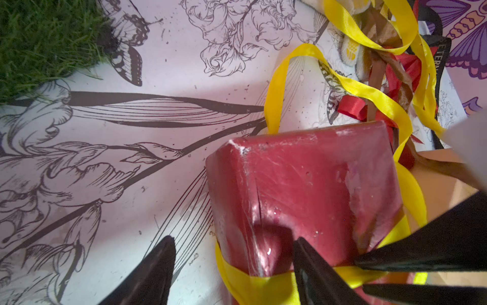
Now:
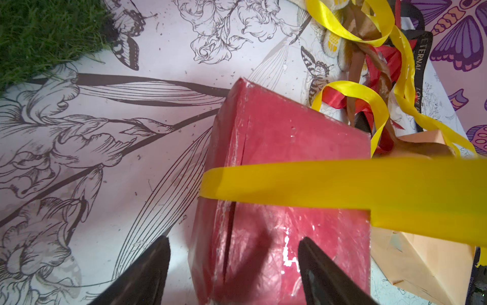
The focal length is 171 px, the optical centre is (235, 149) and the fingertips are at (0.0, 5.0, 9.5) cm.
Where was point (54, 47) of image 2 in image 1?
[41, 62]
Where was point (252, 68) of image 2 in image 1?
[267, 80]
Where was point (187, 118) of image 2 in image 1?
[197, 140]
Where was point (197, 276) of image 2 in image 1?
out of view
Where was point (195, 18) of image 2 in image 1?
[205, 24]
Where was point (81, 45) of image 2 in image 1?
[73, 59]
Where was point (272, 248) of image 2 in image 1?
out of view
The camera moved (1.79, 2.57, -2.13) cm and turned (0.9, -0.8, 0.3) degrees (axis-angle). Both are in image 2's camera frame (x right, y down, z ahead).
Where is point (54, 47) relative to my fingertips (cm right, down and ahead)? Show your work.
Match in image 1: (41, 62)
Lens distortion: small, but non-square pixels can throw off triangulation
Depth by eye ~ 14.0 cm
Right of the camera ~ -14.9 cm
Down from the camera ~ -7.9 cm
From the fingertips = (right, down, depth) - fingertips = (-14.9, -7.9, 14.0) - (0.0, 5.0, 9.5) = (-14.9, -12.9, 4.5) cm
Between the fingers? no
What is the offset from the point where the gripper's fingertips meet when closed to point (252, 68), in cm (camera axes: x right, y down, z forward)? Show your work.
Match in image 1: (267, 80)
Lens distortion: small
Without the rotation = (267, 80) rotated by (-0.9, 0.8, -0.3) degrees = (269, 83)
Shift in x = 269 - 252 = 17 px
Pixels from centre = 269 - 235 = 34 px
Depth = (focal length * move right - pixels from centre * move ahead) / shift = (171 * 1.79 - 34 * (-2.13)) / 17 = (306.09 - (-72.42)) / 17 = 378.51 / 17 = 22.3 cm
Right of the camera ~ 2.2 cm
Down from the camera ~ -9.9 cm
From the fingertips = (right, down, depth) - fingertips = (2.2, -9.9, 22.3) - (0.0, 5.0, 9.5) = (2.2, -14.9, 12.8) cm
Between the fingers? no
